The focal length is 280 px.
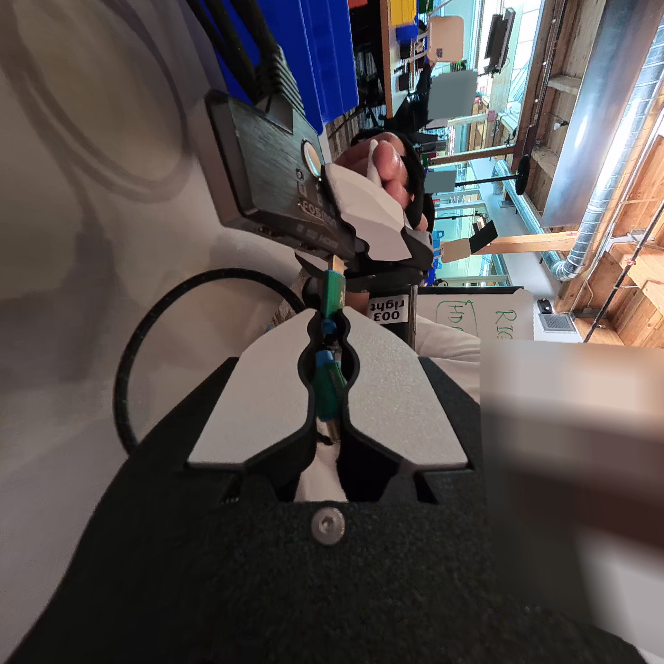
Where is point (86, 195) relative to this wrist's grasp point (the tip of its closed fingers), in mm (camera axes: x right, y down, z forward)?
(-157, -78, 36)

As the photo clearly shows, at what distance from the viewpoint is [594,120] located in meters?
3.085

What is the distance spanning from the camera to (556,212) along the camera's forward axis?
3.745 m

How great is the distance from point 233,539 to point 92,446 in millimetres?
203

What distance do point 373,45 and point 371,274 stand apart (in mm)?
1747

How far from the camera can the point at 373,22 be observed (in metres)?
1.269

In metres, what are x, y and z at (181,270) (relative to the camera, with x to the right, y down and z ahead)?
(-0.135, -0.055, 0.250)

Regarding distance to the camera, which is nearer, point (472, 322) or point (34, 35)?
point (34, 35)

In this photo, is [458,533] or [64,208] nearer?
[458,533]

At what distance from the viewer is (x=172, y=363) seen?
243mm

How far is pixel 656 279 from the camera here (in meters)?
2.886

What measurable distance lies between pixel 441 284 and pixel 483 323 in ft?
14.624

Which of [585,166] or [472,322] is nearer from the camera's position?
[472,322]

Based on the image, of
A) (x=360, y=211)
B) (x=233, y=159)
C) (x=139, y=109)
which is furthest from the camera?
(x=139, y=109)

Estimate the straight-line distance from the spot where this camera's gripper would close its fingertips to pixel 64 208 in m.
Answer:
0.175

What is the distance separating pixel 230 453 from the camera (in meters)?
0.065

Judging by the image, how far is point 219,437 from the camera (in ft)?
0.224

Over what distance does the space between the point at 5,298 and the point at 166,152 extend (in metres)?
0.163

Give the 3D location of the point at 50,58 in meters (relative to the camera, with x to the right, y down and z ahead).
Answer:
(-0.163, -0.158, 0.161)

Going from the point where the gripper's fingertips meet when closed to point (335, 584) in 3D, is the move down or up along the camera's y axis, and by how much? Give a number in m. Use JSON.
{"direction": "down", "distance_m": 0.048}

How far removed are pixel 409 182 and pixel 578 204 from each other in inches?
193.93

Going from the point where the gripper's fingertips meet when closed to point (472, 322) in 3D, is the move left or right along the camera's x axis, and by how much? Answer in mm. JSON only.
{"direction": "right", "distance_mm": 347}

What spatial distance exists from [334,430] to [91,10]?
0.992ft

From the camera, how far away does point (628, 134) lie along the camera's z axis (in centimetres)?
263.4

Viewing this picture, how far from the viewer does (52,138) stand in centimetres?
16.3

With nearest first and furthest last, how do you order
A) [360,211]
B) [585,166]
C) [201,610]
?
[201,610]
[360,211]
[585,166]

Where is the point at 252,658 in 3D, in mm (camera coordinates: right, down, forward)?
(-10, 43, 36)
